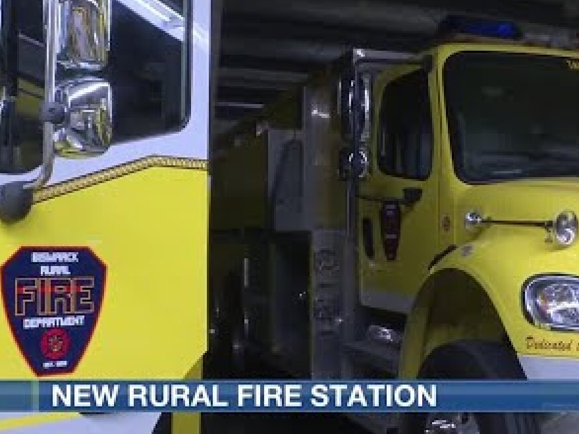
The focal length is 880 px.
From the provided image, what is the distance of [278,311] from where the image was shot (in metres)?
6.97

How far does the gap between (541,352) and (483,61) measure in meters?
2.17

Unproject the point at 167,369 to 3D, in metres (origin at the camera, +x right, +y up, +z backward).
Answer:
(-0.41, -0.52, -3.03)

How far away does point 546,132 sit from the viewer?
487cm

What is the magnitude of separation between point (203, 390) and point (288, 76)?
580 inches

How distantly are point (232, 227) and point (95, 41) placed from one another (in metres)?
5.85

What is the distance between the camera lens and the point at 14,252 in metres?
2.76

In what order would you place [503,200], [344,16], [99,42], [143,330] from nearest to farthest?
[99,42] → [143,330] → [503,200] → [344,16]

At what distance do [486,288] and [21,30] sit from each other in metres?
2.09

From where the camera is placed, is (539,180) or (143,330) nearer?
(143,330)

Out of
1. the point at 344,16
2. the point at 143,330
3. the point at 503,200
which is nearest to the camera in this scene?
the point at 143,330

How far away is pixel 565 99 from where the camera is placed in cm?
503

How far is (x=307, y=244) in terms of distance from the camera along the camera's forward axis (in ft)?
20.7

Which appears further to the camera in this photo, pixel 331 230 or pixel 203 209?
pixel 331 230

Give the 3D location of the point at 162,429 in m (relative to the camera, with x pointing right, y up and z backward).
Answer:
(-0.45, -0.76, -3.19)

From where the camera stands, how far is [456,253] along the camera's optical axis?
13.5ft

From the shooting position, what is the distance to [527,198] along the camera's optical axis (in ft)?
13.6

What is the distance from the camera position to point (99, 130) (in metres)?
2.57

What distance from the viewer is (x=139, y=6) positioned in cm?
314

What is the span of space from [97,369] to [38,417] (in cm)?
24

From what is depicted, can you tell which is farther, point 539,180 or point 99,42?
point 539,180

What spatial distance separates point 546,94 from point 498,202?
40.9 inches

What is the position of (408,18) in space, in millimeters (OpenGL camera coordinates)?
(1836, 3056, -13486)
